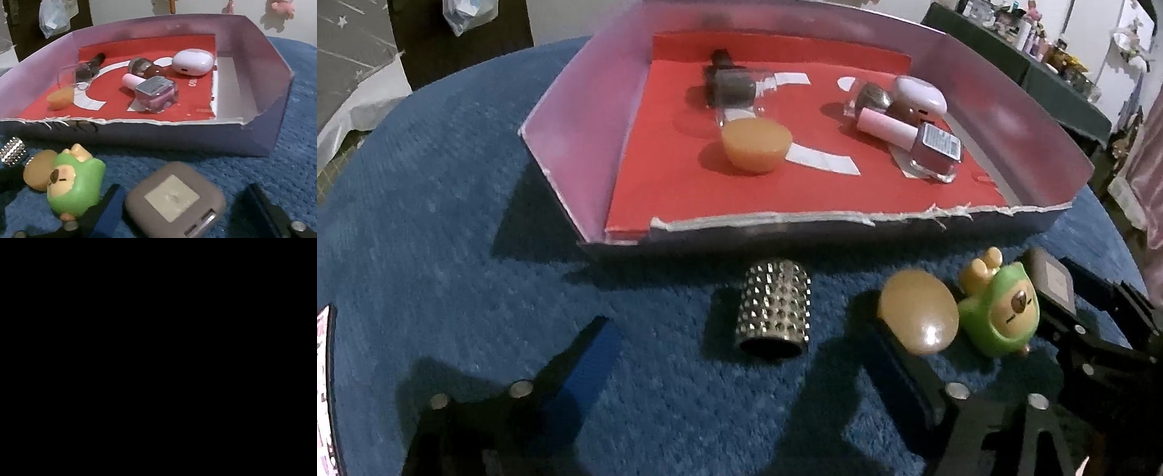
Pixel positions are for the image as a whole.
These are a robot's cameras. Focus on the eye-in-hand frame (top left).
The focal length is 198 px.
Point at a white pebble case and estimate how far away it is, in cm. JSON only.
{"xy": [193, 62], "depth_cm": 22.4}
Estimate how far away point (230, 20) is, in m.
0.261
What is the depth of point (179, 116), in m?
0.181
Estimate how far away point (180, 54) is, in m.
0.234
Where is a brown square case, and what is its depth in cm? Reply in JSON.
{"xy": [175, 212], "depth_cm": 9.8}
